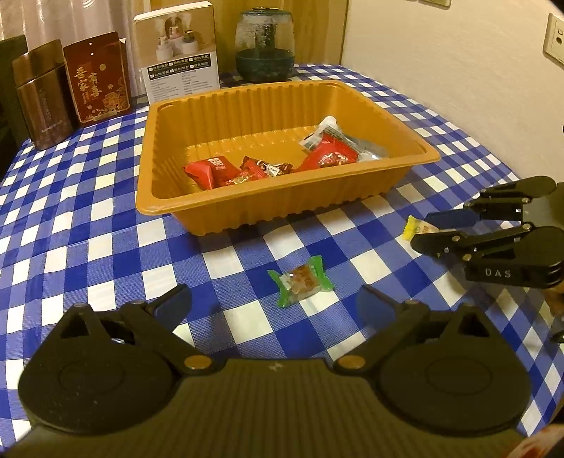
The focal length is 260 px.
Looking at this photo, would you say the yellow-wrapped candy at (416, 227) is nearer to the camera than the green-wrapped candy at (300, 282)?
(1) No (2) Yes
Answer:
1
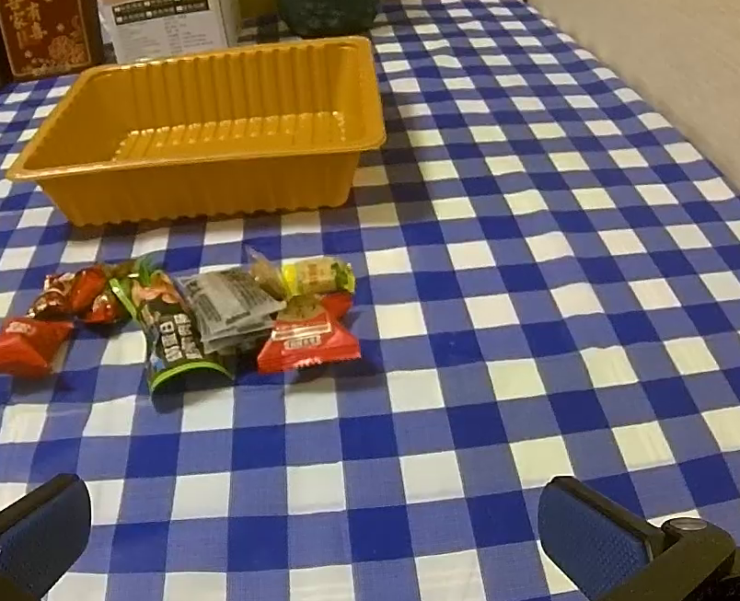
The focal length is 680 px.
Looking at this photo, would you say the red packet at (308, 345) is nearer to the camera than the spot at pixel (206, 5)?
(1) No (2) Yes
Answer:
2
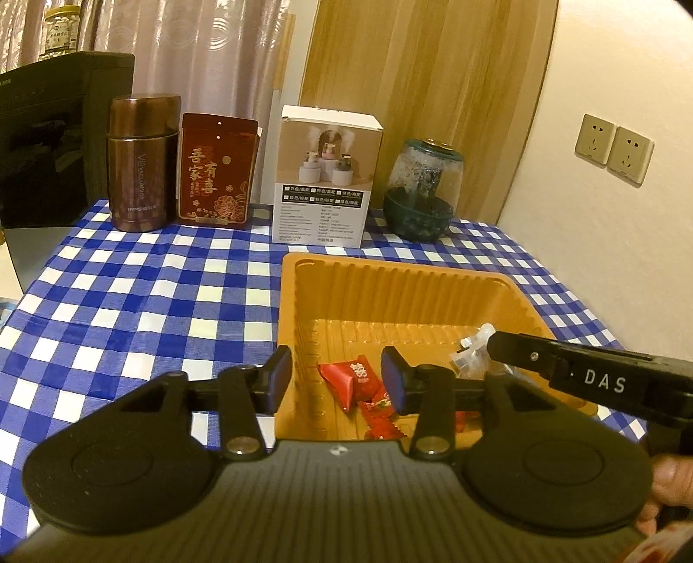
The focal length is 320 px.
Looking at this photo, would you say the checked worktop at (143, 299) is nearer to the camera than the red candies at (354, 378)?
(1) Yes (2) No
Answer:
2
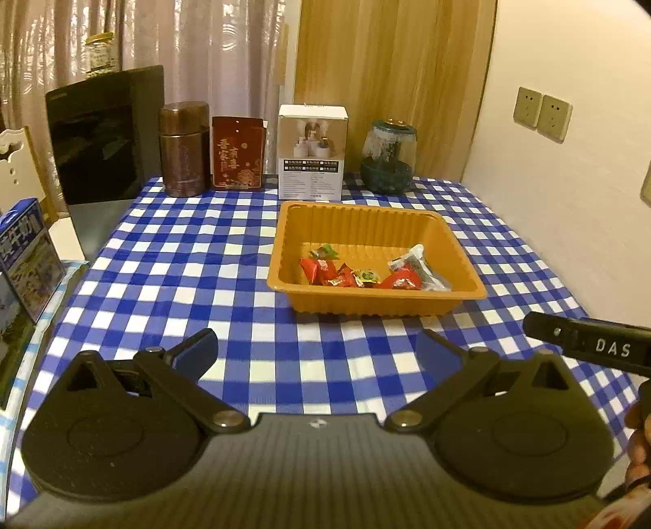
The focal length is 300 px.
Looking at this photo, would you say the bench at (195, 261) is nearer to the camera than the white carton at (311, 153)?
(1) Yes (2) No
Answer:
1
